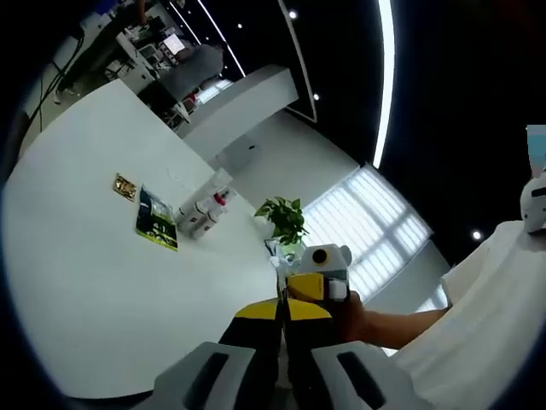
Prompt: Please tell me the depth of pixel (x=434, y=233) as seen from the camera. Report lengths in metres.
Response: It's about 2.186 m away.

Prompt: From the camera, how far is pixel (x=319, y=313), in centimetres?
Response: Maybe 8.7 cm.

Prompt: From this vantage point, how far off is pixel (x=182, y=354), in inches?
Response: Somewhere near 6.9 in.

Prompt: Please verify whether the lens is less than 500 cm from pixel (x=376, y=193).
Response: Yes.

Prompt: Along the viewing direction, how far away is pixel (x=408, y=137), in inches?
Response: Maybe 72.8 in.

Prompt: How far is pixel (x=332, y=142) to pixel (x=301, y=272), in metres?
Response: 3.383 m or so.

